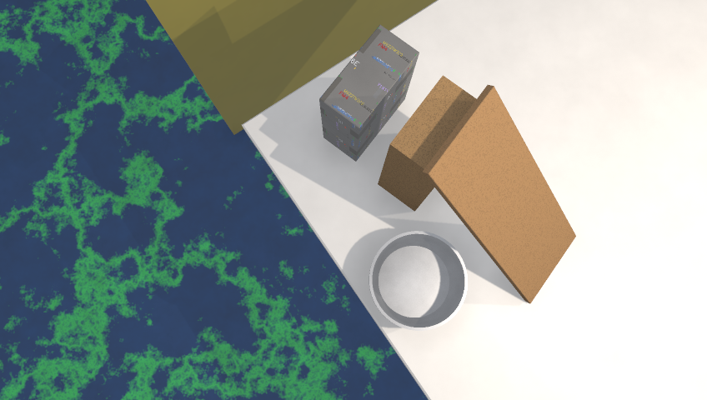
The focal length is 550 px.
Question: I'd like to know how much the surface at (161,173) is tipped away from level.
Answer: Roughly 0°.

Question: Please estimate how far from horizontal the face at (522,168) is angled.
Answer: Roughly 46°.

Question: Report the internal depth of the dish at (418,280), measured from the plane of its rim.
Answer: Roughly 39 mm.

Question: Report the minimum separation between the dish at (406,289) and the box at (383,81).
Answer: Roughly 103 mm.

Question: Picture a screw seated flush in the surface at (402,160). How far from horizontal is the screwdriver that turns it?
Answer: Roughly 0°.

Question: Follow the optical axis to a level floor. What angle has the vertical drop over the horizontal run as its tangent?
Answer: Roughly 80°.

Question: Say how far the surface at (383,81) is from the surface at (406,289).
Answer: Roughly 238 mm.

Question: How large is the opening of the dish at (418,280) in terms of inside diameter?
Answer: Roughly 100 mm.

